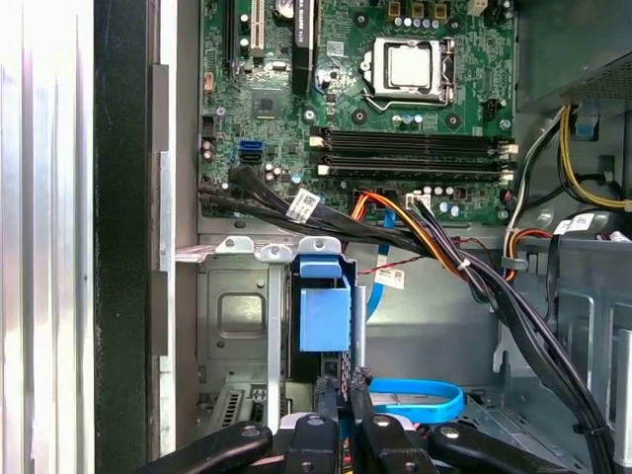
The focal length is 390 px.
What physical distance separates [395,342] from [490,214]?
12.9 centimetres

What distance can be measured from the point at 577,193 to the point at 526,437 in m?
0.18

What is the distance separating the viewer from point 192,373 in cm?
28.0

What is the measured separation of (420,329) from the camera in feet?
1.08

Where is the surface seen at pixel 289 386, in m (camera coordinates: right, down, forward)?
(-0.011, 0.062, 0.167)

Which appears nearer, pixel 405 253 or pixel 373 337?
pixel 405 253

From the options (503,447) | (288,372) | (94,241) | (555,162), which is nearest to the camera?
(503,447)

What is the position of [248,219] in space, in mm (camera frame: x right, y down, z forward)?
(-51, -18, 304)

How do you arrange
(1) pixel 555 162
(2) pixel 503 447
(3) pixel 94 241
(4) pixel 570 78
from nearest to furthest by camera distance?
(2) pixel 503 447
(3) pixel 94 241
(4) pixel 570 78
(1) pixel 555 162

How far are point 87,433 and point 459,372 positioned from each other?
0.28 metres

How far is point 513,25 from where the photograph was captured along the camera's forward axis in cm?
31.1

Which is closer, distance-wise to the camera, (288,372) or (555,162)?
(288,372)

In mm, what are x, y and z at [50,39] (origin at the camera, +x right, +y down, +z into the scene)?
(-92, -71, 136)

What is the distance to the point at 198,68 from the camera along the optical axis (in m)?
0.29

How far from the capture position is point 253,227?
30.5cm

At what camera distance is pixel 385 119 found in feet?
0.99

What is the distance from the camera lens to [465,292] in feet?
1.09

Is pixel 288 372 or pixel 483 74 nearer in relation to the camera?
pixel 288 372

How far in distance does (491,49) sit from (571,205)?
0.14 metres

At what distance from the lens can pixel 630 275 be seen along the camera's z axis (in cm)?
20.6

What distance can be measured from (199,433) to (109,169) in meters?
0.19

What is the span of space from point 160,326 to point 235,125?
0.618 ft

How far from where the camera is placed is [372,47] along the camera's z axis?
0.980 feet
